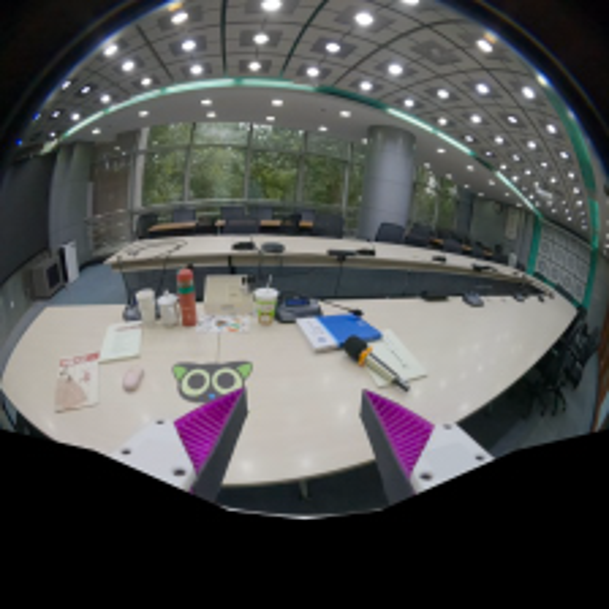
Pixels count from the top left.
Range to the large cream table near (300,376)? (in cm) 68.5cm
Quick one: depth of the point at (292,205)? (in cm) 553.0cm
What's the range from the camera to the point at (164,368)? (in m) 0.624m
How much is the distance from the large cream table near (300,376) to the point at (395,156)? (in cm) 447.3cm
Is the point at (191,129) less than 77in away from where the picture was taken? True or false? False
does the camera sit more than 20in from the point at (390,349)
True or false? True
